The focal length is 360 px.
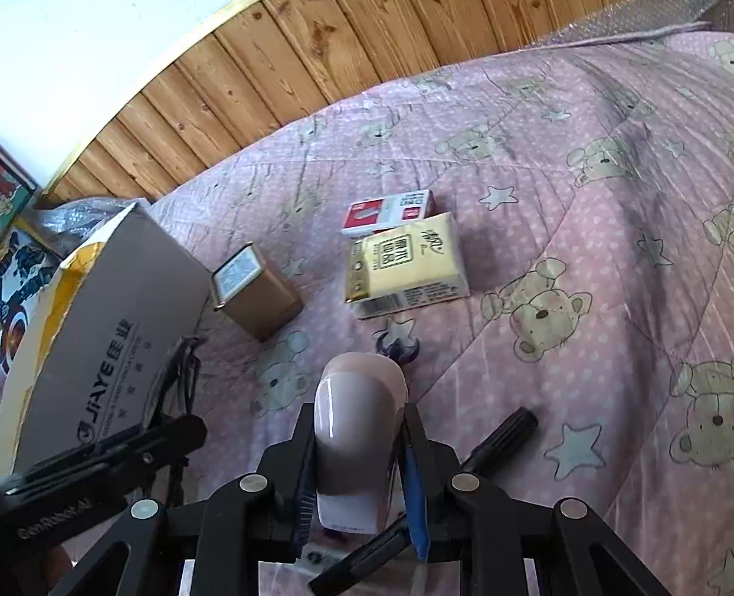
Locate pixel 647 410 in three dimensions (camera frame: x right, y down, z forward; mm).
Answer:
(132, 50, 126)

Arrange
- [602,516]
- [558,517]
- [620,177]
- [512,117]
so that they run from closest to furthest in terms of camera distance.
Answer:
[558,517] < [602,516] < [620,177] < [512,117]

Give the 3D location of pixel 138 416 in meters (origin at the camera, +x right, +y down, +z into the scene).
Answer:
(-0.183, 0.093, 0.240)

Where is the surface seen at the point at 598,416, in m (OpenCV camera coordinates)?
(0.101, 0.049, 0.129)

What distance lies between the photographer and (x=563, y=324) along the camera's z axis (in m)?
0.173

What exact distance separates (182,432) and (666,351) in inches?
9.75

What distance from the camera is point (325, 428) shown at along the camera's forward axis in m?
0.097

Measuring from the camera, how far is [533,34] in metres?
0.372

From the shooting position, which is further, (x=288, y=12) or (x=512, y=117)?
(x=288, y=12)

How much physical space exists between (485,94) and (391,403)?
38.4cm

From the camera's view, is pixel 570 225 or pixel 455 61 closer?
pixel 570 225

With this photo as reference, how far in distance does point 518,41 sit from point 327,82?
0.951 ft

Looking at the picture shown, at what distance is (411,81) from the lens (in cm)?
42.6

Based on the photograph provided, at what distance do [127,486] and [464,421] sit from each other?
15.9 cm

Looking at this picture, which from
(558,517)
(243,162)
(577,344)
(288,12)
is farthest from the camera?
(243,162)

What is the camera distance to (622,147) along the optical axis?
0.211m

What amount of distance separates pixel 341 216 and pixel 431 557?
0.285 metres

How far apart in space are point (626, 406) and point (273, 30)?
573 mm

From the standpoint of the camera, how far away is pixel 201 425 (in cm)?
16.1

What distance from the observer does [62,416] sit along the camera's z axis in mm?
177

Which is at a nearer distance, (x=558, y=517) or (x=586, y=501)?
(x=558, y=517)

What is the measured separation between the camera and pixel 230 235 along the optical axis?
0.396 meters

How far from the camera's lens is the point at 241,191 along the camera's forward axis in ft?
1.511
